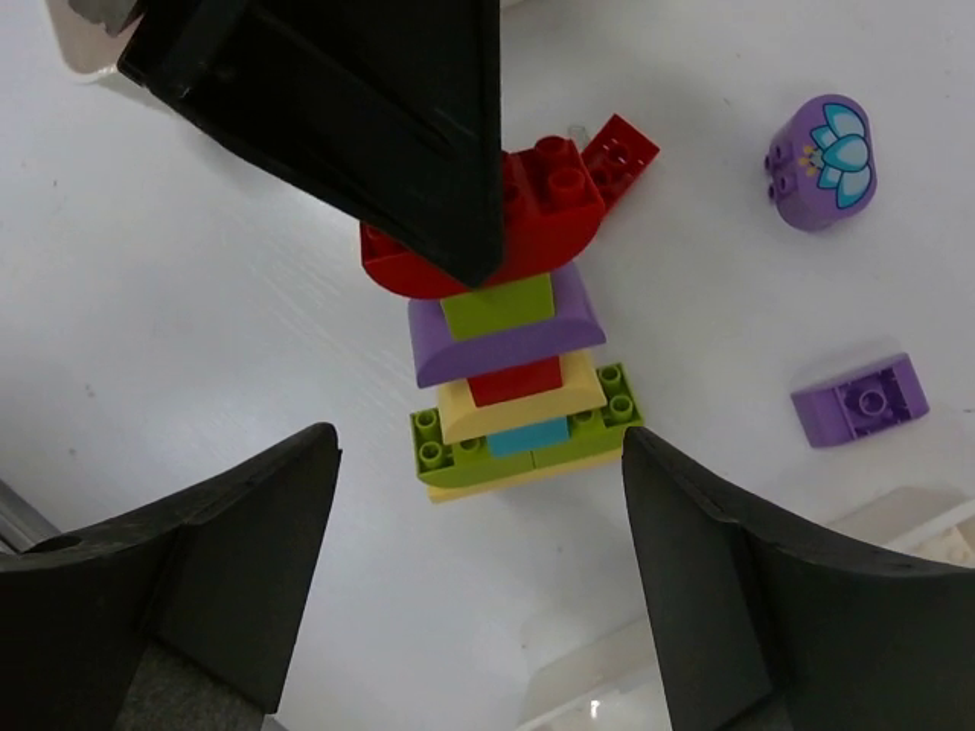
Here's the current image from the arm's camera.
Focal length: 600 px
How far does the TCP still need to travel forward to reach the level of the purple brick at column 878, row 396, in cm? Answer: 10.5cm
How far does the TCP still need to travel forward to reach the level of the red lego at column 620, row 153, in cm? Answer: 21.0cm
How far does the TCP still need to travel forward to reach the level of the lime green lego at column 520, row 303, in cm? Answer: 4.4cm
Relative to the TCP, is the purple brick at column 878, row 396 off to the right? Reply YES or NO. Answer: YES
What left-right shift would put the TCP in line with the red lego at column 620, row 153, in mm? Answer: right: 68mm
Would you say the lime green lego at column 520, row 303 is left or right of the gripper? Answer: right
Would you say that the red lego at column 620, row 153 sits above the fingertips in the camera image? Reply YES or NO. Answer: YES
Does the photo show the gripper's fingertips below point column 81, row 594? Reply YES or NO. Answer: NO
